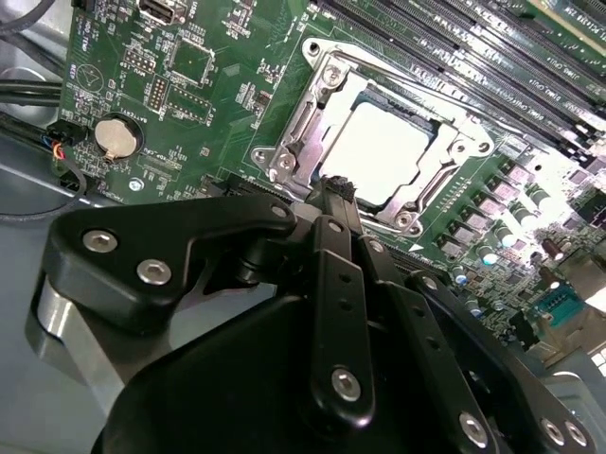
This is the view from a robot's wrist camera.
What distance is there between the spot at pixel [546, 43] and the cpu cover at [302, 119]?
Roughly 0.106 metres

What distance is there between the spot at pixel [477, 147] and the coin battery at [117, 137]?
Roughly 0.175 metres

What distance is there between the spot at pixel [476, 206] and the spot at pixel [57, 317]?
Roughly 0.191 metres

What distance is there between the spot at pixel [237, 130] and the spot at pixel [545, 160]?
Roughly 0.153 metres

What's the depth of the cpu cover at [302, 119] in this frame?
Roughly 0.171 metres

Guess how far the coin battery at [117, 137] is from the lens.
Roughly 0.180 metres

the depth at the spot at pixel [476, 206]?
Roughly 0.198 metres

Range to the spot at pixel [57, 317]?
Roughly 0.072 metres

